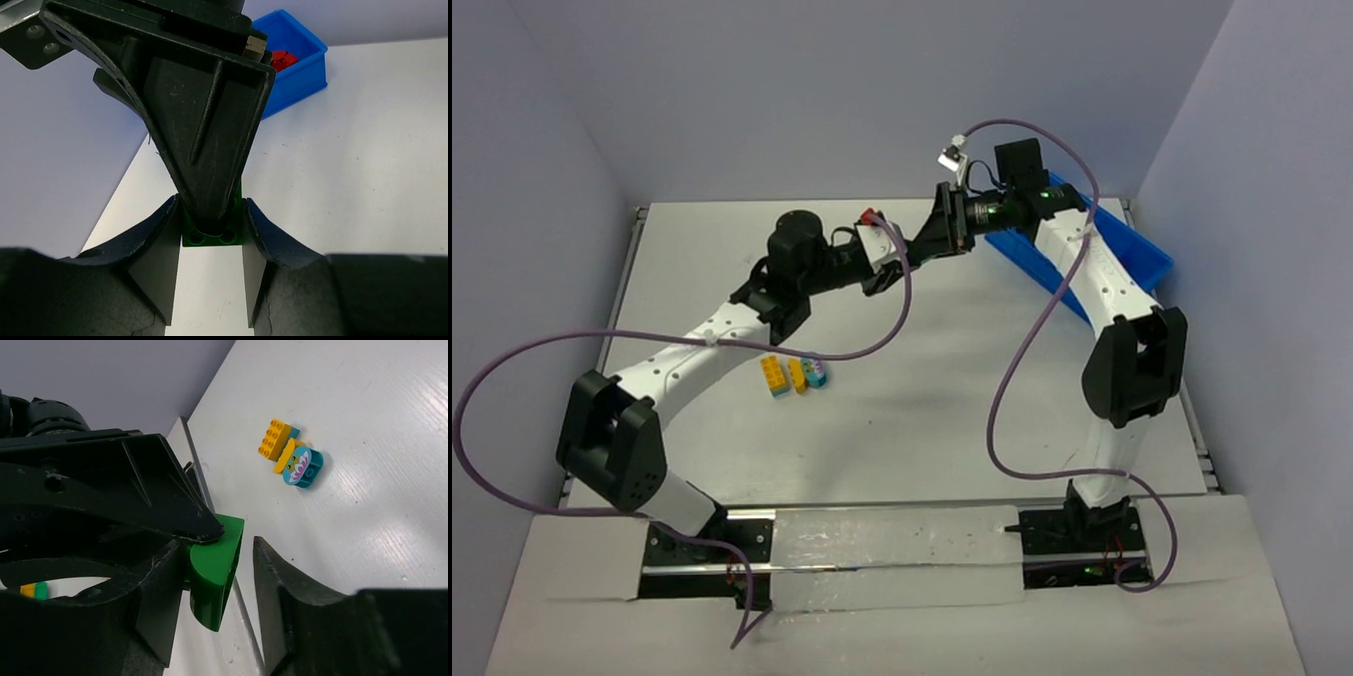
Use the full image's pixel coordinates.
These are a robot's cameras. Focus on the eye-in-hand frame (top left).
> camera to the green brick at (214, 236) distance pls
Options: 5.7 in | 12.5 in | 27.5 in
5.7 in
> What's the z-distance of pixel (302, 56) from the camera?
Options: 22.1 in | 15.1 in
22.1 in
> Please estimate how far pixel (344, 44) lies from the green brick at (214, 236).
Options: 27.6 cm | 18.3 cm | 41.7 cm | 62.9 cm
62.9 cm
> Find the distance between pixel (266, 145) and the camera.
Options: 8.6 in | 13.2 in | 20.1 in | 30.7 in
20.1 in
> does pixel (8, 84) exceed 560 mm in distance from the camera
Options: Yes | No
No
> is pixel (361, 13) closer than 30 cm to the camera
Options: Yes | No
No
